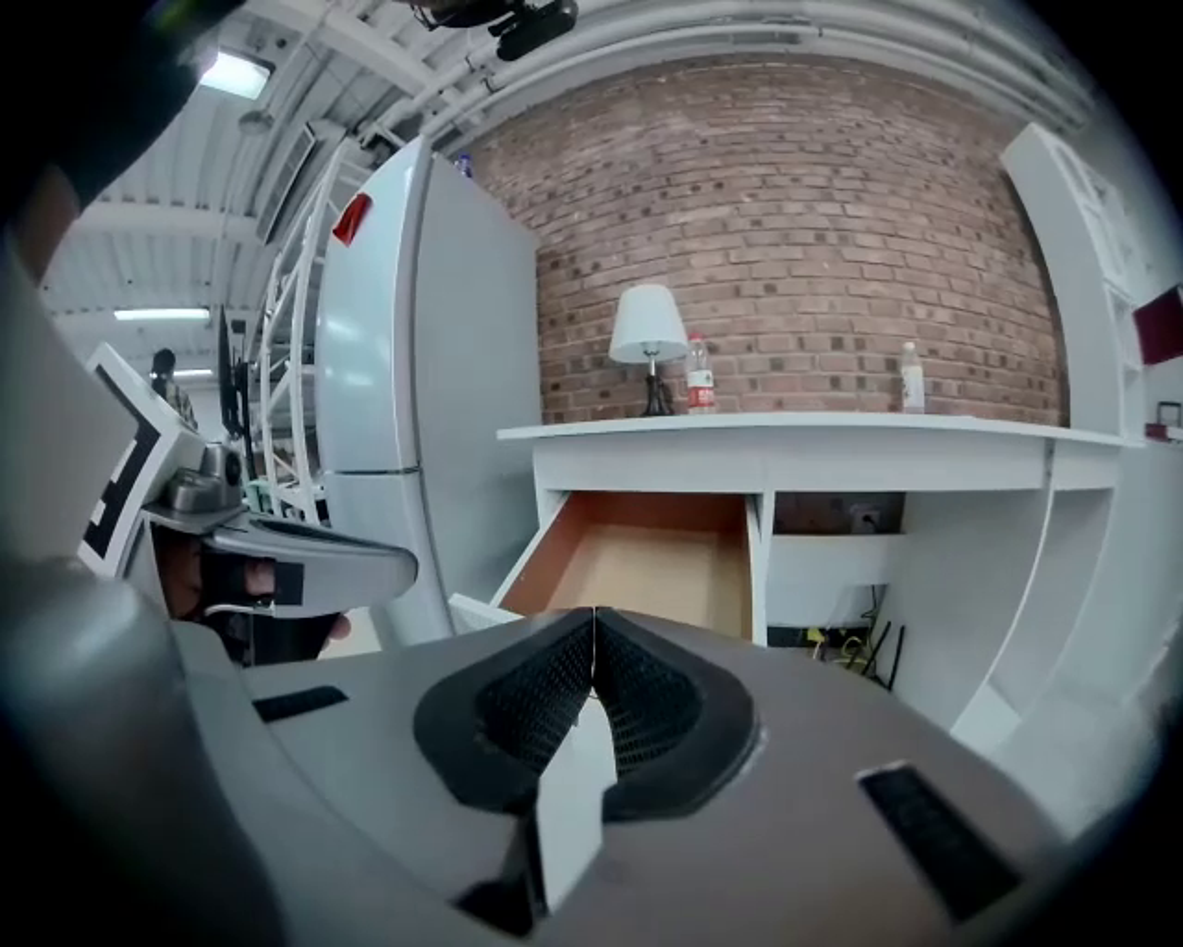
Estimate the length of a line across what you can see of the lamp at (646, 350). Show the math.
Real size ≈ 19.1 cm
Edges: (610, 350), (686, 350)
Apparent size = 686 − 610 = 76 px
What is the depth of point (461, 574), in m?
0.60
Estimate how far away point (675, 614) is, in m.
0.34
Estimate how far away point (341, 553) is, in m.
0.10
